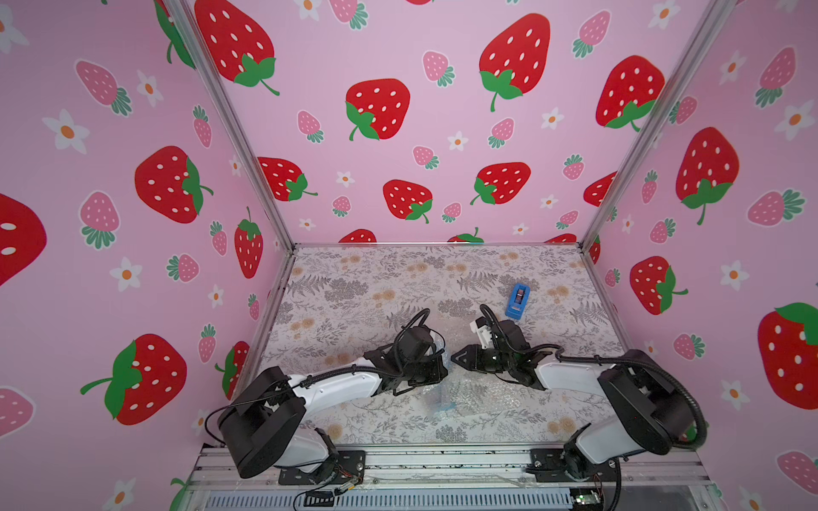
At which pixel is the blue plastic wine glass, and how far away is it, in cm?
(438, 399), 79.4 cm
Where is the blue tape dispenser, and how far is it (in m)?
(519, 297), 1.026 m
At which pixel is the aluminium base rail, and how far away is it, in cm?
(396, 477), 74.5 cm
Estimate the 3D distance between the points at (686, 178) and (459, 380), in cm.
80.2
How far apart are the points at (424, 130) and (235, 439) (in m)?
0.875
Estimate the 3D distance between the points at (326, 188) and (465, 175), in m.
0.484
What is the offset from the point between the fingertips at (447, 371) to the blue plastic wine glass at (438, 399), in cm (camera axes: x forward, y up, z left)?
-4.2, -5.7, 2.8
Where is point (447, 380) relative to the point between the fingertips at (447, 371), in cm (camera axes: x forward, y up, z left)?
5.4, -4.1, -0.5
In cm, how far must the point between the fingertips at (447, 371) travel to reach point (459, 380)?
8.0
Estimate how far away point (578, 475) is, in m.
0.678
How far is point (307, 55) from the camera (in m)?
0.813
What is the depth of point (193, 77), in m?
0.772
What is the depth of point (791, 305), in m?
0.573
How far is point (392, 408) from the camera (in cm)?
84.7
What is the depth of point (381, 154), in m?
0.978
